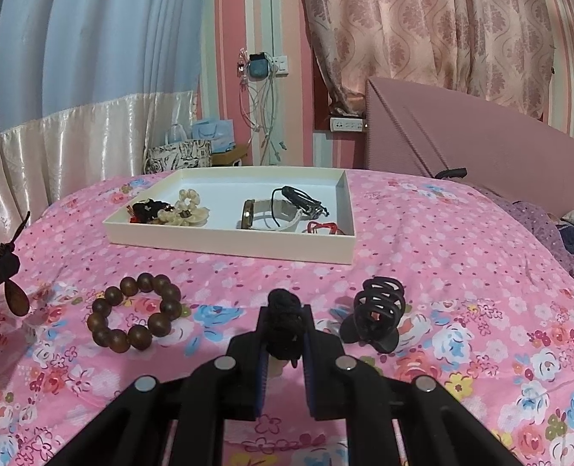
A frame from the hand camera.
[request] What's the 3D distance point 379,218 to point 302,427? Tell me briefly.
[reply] It comes to 0.287 metres.
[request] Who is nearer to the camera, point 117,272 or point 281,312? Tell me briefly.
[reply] Pretty sure it's point 281,312.
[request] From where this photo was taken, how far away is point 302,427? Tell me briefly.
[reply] The camera is 0.120 metres from point 302,427.
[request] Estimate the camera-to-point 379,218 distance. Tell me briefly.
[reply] It's about 0.346 metres away.
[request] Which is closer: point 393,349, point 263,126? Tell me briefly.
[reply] Point 393,349, by the look of it.
